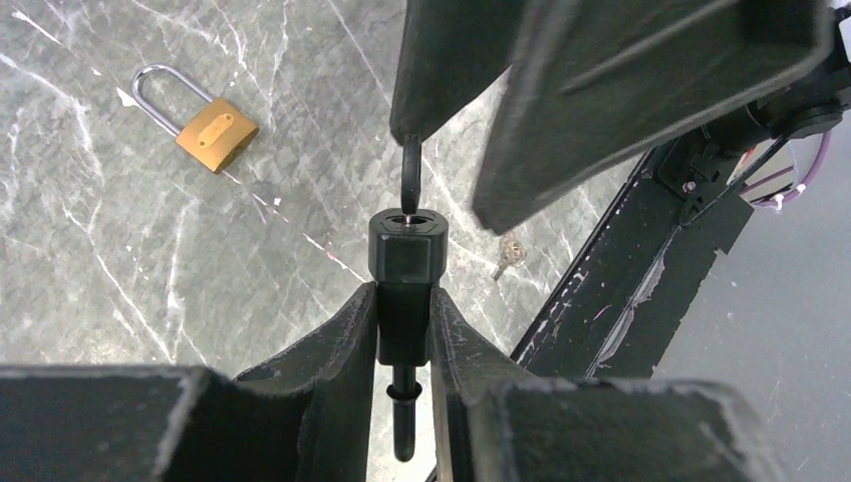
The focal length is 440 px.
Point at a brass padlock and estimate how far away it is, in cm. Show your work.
Pixel: (220, 131)
Edges: (137, 72), (240, 152)
Span in the image = √((240 − 137)² + (152 − 72)²) = 130 px
Physical span ≈ 11.9 cm
Distance = focal length × physical span / span in the image = 440 × 11.9 / 130 = 40.3 cm
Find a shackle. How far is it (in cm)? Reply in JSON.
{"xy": [149, 69], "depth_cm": 38.7}
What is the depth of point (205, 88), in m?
0.400
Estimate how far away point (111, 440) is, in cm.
3.1
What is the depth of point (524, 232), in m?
0.423
